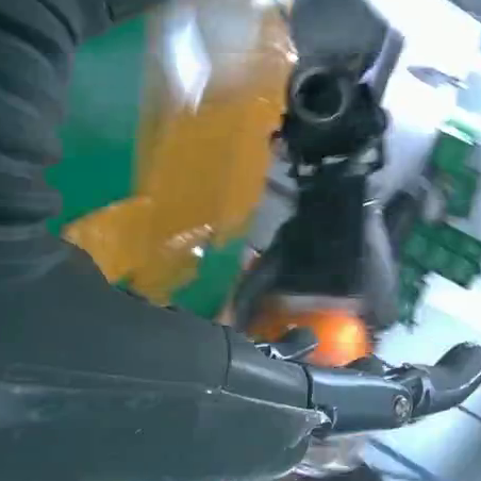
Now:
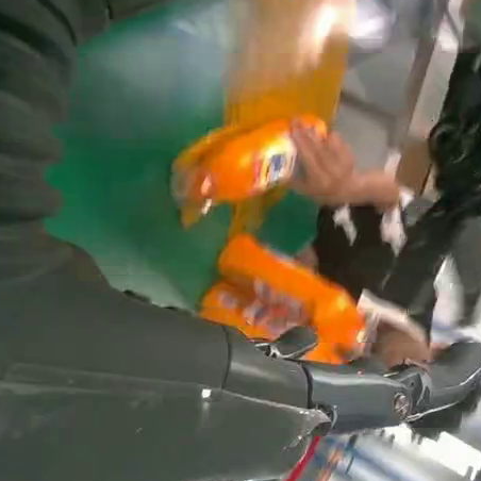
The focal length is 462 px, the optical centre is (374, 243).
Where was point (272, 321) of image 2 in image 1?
hidden
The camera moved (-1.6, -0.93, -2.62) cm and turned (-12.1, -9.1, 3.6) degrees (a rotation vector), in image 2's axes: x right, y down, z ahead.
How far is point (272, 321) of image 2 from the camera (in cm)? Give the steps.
In image 1: hidden, so can't triangulate
Depth by eye ≈ 83.4 cm
